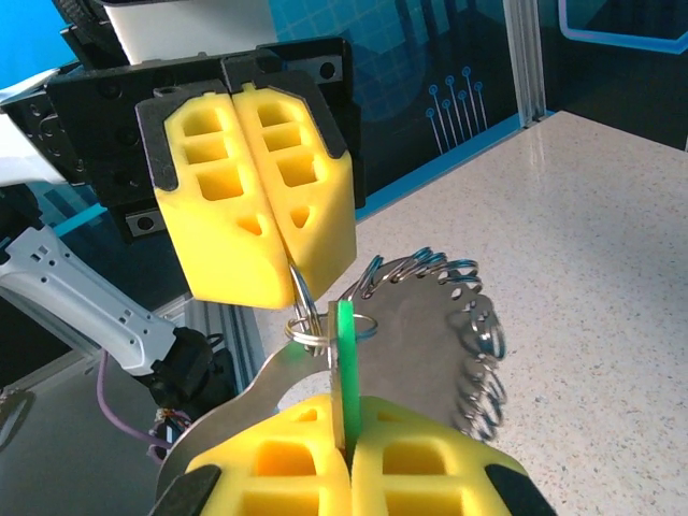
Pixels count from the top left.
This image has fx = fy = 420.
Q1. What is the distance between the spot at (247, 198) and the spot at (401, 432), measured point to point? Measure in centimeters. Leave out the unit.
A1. 6.2

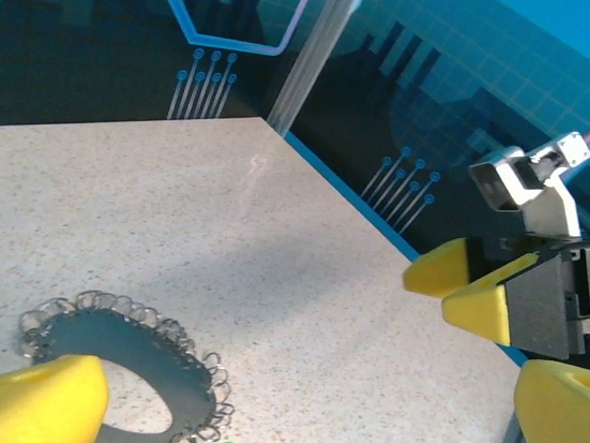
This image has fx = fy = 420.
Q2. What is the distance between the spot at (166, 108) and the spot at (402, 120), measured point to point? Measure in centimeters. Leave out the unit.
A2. 42.3

